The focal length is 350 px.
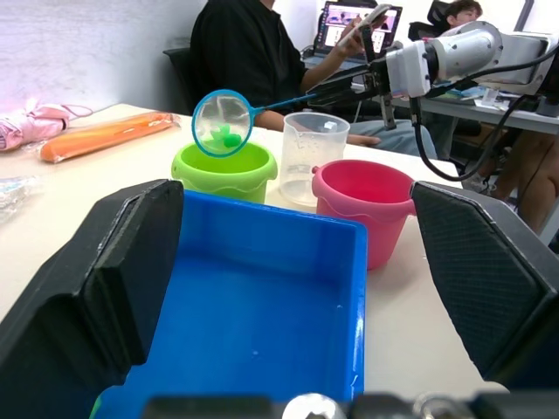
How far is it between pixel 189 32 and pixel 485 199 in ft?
3.74

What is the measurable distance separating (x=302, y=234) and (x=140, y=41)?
2.646 ft

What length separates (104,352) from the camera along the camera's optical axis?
6.3 centimetres

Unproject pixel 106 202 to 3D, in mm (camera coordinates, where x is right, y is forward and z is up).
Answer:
(-36, 71, 1)

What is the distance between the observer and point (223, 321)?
0.938ft

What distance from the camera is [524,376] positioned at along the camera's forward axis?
0.202ft

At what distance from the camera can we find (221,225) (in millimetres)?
338

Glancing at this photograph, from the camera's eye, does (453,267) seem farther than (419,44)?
No

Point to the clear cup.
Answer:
(314, 157)

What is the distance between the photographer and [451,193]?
81mm

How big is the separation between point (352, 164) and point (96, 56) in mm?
691

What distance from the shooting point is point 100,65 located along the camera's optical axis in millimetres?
787

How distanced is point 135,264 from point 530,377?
75mm

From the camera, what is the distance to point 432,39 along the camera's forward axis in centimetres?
36.8

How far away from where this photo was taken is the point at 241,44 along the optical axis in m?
0.97

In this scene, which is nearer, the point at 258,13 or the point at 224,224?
the point at 224,224

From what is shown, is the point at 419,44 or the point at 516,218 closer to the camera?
the point at 516,218

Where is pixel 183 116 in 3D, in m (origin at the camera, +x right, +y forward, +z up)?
(-0.225, 0.813, 0.215)
